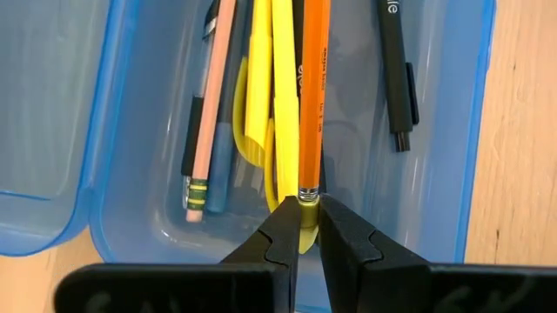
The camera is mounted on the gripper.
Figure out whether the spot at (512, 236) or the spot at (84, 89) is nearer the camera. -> spot at (512, 236)
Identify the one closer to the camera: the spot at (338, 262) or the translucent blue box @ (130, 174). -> spot at (338, 262)
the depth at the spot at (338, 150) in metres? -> 0.133
